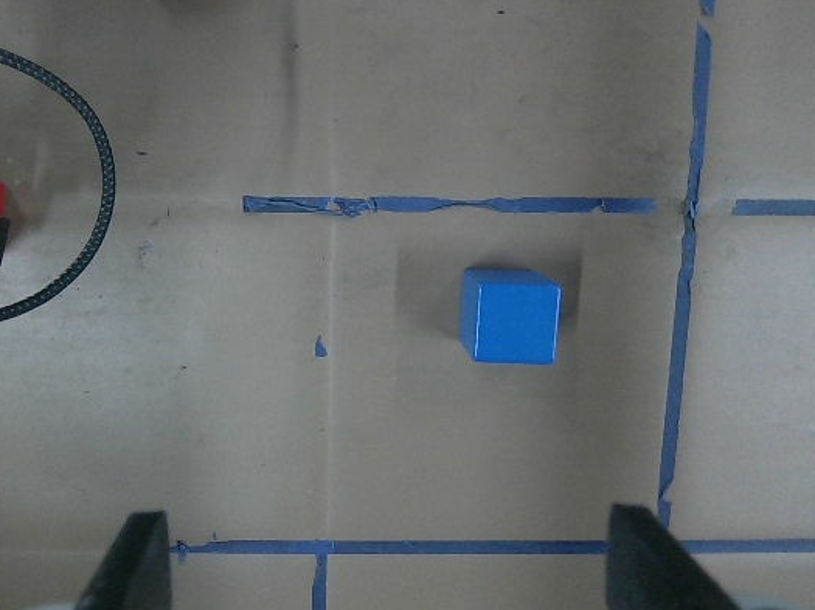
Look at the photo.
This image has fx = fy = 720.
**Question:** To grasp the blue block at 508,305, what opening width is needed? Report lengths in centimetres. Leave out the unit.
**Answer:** 6.0

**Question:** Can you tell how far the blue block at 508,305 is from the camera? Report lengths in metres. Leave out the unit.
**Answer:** 0.420

